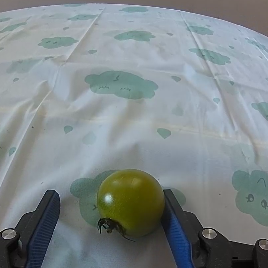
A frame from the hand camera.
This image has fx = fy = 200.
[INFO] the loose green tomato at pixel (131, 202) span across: 3.7 centimeters
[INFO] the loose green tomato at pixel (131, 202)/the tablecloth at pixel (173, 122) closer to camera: The loose green tomato
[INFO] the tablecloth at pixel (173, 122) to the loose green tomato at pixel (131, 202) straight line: 9.6 centimeters
